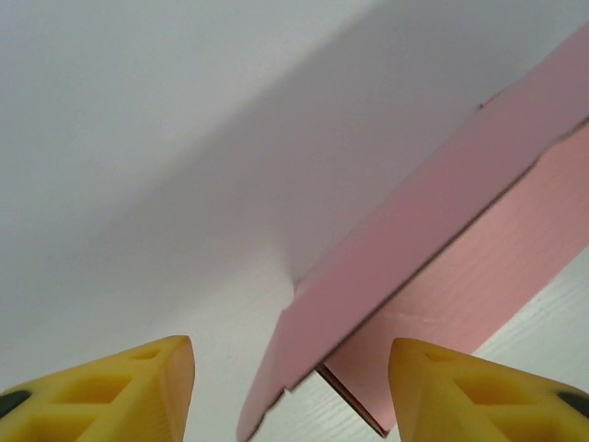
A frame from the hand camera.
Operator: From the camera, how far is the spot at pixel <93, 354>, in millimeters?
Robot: 213 mm.
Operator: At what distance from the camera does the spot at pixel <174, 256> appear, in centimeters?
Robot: 21.3 cm.
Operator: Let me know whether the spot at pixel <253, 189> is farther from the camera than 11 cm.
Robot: Yes.
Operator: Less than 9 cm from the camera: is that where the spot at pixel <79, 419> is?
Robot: Yes.
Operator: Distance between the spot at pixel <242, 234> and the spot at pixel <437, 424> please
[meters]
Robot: 0.159 m.
